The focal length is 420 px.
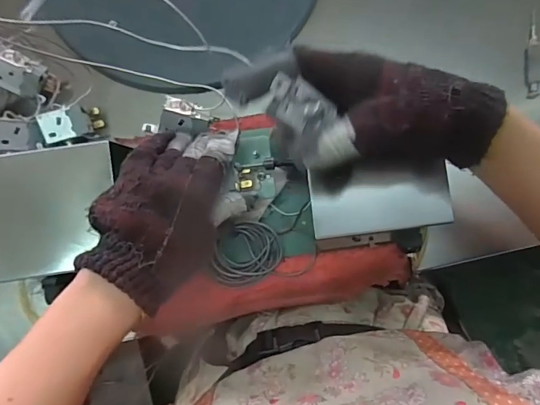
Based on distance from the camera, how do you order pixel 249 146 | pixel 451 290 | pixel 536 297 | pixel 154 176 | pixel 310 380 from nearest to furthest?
pixel 310 380
pixel 154 176
pixel 249 146
pixel 536 297
pixel 451 290

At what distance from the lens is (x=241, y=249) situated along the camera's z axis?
45.6 centimetres

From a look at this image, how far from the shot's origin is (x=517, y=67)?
1.459 ft

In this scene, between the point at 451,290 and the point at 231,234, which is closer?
the point at 231,234

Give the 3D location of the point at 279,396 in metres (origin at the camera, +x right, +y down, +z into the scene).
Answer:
(0.007, 0.134, 0.295)

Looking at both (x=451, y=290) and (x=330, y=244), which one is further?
(x=451, y=290)

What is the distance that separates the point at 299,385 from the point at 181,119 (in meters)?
0.260

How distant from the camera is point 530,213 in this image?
0.302 meters

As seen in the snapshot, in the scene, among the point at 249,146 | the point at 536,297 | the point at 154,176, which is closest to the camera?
the point at 154,176

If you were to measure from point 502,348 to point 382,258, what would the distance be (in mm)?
1089

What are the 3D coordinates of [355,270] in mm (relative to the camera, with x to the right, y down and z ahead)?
(90, 71, 436)

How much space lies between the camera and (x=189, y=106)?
0.413m

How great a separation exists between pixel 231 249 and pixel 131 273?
0.150 metres

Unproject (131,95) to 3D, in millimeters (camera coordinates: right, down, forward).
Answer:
(-188, -148, 600)

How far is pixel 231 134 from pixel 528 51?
0.343 metres

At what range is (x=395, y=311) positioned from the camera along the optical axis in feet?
1.356

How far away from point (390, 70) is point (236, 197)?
0.588 feet

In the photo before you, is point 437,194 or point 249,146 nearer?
point 437,194

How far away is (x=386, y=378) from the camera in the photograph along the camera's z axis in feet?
0.870

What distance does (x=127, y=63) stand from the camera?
0.515m

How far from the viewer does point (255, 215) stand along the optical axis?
45.4 centimetres

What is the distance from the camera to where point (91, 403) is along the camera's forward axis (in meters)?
1.251

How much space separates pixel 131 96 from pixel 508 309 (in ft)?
4.086
